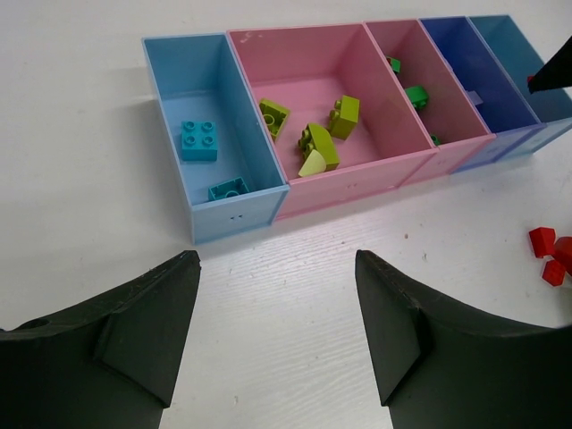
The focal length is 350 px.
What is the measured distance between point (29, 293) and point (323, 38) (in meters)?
0.34

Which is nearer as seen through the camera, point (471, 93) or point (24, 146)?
point (24, 146)

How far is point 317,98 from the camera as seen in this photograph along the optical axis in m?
0.40

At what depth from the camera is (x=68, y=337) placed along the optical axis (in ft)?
0.21

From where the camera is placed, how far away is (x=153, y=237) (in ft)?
0.97

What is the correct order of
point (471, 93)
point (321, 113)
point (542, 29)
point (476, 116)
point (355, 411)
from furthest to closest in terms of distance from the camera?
point (542, 29) > point (471, 93) > point (321, 113) > point (476, 116) > point (355, 411)

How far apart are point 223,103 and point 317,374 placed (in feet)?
0.90

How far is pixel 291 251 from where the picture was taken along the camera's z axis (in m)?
0.32

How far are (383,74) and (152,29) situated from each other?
258 millimetres

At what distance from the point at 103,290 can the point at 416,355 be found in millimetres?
260

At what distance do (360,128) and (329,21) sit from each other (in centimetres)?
17.5

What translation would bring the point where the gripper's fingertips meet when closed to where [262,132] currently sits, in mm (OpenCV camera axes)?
(-15, -85, 127)

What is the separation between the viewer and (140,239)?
29.2 cm

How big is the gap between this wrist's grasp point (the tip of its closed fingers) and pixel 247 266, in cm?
16.0

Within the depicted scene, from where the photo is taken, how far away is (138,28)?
381 mm

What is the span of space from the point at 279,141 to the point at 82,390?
31.8 cm

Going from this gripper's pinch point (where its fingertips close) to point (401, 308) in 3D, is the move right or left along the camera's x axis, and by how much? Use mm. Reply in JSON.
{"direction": "right", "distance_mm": 34}

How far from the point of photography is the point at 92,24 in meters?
0.37

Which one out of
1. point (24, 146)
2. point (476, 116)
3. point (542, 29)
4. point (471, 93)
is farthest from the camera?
point (542, 29)

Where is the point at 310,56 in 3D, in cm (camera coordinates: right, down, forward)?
(2.3, -17.3, 36.9)

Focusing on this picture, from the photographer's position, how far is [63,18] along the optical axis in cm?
36.3

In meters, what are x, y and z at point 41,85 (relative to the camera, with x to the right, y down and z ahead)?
(-0.233, -0.127, 0.327)

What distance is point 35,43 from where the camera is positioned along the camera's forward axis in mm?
344

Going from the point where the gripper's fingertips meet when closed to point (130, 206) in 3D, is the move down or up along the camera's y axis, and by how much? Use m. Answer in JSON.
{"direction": "up", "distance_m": 0.028}

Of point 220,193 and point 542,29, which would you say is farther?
point 542,29

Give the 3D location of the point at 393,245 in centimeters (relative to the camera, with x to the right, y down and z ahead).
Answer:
(10.5, 2.6, 34.8)

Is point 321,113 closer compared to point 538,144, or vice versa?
point 321,113
